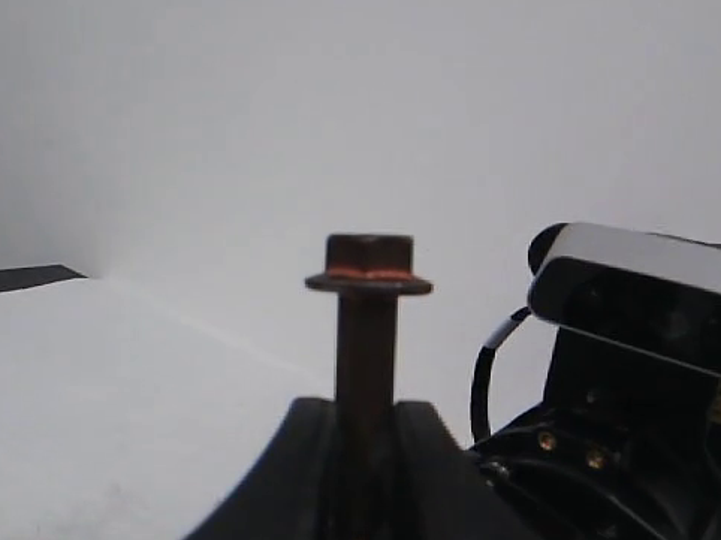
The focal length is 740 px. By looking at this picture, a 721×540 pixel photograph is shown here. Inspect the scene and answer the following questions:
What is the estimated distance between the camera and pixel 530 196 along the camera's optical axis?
2.294 feet

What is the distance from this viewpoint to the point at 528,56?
0.68 m

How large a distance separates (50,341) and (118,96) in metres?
0.30

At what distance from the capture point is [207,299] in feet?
2.72

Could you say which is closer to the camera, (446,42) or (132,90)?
(446,42)

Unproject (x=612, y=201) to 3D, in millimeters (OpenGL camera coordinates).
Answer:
(228, 62, -674)

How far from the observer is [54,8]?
820 millimetres

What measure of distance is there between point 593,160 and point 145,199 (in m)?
0.48

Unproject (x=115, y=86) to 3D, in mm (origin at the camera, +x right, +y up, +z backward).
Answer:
(-271, 204, -816)

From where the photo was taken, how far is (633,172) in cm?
66.6

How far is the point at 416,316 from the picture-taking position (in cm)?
75.5

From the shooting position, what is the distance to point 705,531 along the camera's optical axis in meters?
0.20

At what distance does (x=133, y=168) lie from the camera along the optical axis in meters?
0.83

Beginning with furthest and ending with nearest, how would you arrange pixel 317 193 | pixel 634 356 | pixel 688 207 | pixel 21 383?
1. pixel 317 193
2. pixel 688 207
3. pixel 21 383
4. pixel 634 356

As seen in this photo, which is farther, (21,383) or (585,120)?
(585,120)

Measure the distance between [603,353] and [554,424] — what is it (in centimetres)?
3.4

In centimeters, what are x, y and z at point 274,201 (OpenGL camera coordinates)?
(-9.2, 7.4, -78.6)

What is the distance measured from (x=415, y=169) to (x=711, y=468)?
547mm

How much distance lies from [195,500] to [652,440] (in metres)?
0.36

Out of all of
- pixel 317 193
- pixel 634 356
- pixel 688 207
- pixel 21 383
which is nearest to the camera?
pixel 634 356

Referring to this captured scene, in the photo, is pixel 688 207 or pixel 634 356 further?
pixel 688 207

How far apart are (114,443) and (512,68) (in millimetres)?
468

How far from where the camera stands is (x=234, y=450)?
584mm
